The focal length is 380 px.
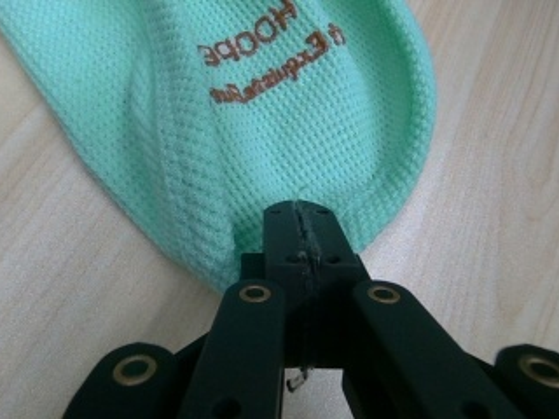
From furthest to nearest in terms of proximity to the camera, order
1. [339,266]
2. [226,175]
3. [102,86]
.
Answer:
[102,86] → [226,175] → [339,266]

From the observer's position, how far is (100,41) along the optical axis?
122 millimetres

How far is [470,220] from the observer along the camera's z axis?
134 millimetres

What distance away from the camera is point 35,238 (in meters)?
0.102

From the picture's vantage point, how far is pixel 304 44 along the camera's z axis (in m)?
0.116

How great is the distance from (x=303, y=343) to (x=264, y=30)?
0.105m

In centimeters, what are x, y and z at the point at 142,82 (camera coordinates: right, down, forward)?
(-4.1, -3.8, 11.1)

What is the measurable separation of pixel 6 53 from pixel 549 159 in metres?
0.196

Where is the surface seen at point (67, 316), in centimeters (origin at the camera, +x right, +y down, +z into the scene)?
(-5.7, 2.9, 9.8)

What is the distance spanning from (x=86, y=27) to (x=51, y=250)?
7.5cm

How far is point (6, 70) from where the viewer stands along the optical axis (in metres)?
0.114

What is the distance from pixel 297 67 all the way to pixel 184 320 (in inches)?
3.17

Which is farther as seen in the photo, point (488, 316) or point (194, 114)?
point (488, 316)

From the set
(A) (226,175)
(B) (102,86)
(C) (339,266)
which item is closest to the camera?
(C) (339,266)

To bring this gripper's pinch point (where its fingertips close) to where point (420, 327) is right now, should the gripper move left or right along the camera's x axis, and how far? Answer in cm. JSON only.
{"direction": "right", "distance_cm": 1.8}

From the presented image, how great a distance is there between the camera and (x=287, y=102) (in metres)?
0.110

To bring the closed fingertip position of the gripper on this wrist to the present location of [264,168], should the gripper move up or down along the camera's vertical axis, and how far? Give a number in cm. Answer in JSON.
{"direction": "up", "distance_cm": 1.8}

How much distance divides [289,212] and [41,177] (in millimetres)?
73

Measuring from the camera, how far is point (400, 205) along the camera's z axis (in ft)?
0.382

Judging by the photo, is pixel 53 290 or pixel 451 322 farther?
pixel 451 322

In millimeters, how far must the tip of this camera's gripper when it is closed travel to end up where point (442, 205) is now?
56

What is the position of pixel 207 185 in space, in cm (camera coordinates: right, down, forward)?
(-1.7, -0.6, 9.0)

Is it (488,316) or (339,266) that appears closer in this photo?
(339,266)

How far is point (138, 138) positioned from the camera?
0.097m

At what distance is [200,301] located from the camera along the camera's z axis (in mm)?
104

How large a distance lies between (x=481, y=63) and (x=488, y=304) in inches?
3.80

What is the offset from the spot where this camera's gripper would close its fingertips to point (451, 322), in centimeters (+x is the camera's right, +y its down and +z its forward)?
(5.0, 2.8, 0.8)
